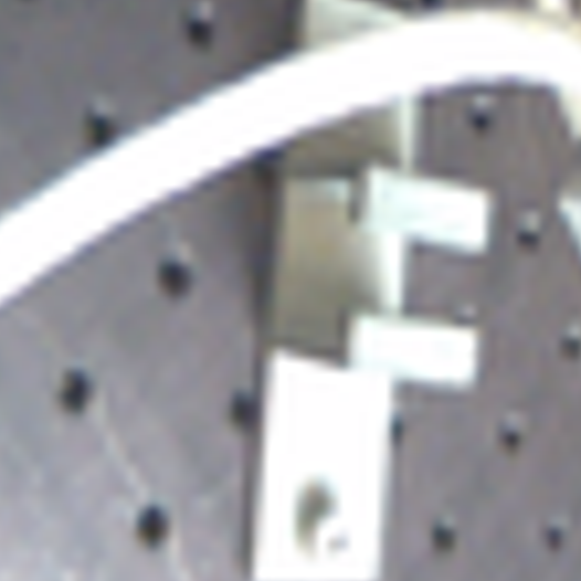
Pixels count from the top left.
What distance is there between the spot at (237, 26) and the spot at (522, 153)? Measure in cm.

7.6 cm

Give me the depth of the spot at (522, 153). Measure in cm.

24.7 cm

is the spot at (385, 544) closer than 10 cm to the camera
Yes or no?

no

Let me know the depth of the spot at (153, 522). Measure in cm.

20.7 cm

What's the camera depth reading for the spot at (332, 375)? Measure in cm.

21.8 cm

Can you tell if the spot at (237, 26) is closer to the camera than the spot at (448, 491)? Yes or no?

yes

